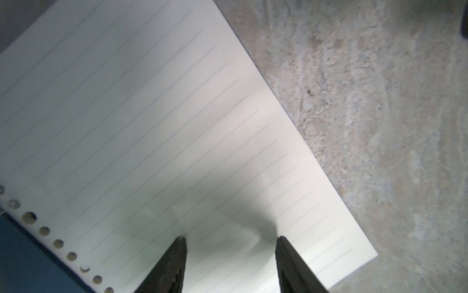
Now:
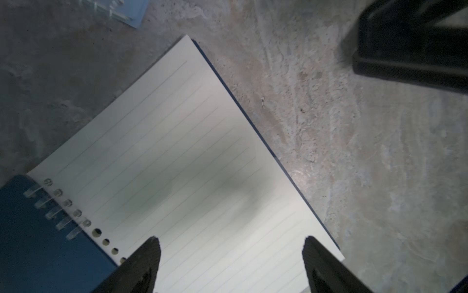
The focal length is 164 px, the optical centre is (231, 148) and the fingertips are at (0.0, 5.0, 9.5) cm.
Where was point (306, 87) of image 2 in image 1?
[319, 59]
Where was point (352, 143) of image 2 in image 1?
[373, 144]
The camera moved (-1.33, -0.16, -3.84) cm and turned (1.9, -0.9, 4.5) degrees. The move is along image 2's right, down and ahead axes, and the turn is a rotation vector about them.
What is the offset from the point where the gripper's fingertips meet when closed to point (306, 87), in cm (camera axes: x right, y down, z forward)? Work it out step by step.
In image 1: (319, 59)
Lens distortion: small
Corrected for the turn = (319, 59) rotated by (-1.9, 0.9, -4.5) degrees = (314, 59)
Shift in y = 59 − 87 = -28 px
Pixels from centre = 59 − 148 = -89 px
Depth = (focal length × move down − pixels from centre × move ahead) / shift = (164 × (-0.16) − (-89) × (-3.84)) / (-28) = (-26.24 − 341.76) / (-28) = -368 / (-28) = 13.1 cm
Right of the camera ≈ 6.0 cm
Down from the camera ≈ -4.6 cm
Offset = (right, down, depth) − fingertips = (6.0, -4.6, 13.1) − (0.0, 5.0, 9.5) = (6.0, -9.6, 3.6) cm
Between the fingers? no
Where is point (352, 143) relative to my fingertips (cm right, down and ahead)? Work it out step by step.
In image 1: (373, 144)
Lens distortion: small
Corrected for the turn = (373, 144) rotated by (-1.9, 0.9, -4.5) degrees = (377, 138)
Shift in x = 377 − 352 = 25 px
Pixels from centre = 377 − 231 = 146 px
Depth = (focal length × move right − pixels from centre × move ahead) / shift = (164 × (-1.33) − 146 × (-3.84)) / 25 = (-218.12 − (-560.64)) / 25 = 342.52 / 25 = 13.7 cm
Right of the camera = (x − centre x) × depth / focal length = (352 − 231) × 13.7 / 164 = 10.1 cm
Down from the camera = (y − centre y) × depth / focal length = (143 − 148) × 13.7 / 164 = -0.4 cm
Offset = (right, down, depth) − fingertips = (10.1, -0.4, 13.7) − (0.0, 5.0, 9.5) = (10.1, -5.4, 4.2) cm
Between the fingers? no
